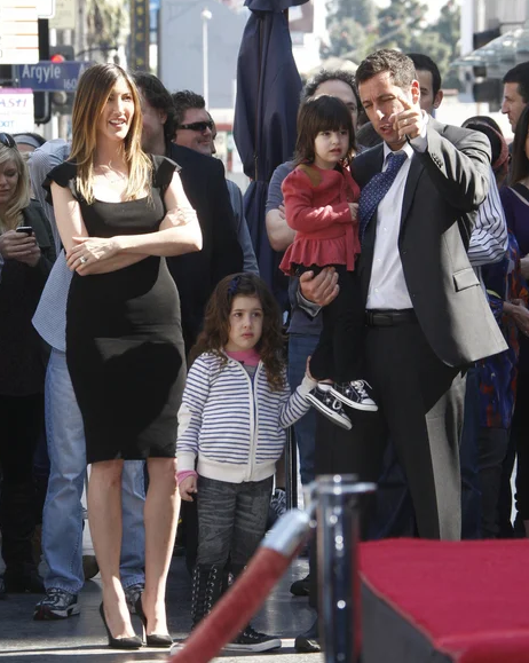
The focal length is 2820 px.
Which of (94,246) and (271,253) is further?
(271,253)

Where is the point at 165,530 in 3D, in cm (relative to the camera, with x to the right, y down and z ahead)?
(-41, 82, 1159)

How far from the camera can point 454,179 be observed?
32.9 feet

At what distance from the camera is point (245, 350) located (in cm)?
1194

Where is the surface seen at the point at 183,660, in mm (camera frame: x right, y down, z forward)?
(-181, 736, 6324)

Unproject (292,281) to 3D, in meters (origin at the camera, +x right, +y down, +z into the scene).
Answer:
(0.13, -0.23, 12.87)

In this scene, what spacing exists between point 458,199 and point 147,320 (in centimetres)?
173

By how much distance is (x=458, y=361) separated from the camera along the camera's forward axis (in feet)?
34.0

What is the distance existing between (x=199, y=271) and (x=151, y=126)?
0.74 m

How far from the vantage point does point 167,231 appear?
11344mm

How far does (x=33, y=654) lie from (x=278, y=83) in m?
4.54

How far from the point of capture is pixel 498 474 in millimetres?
13610

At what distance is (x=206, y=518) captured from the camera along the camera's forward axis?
11484 mm

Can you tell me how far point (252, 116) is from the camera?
1537cm

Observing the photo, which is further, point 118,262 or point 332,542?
point 118,262

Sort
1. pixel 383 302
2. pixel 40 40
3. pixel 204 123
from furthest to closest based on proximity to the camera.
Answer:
pixel 40 40 → pixel 204 123 → pixel 383 302

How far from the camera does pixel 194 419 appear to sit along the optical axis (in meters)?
11.6

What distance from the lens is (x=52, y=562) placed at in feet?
42.2

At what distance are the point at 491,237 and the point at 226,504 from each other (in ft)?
5.13

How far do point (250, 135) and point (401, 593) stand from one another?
9.24 metres

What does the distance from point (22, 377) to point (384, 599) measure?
291 inches

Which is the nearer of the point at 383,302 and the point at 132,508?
the point at 383,302

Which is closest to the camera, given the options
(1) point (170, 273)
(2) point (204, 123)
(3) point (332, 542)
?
(3) point (332, 542)
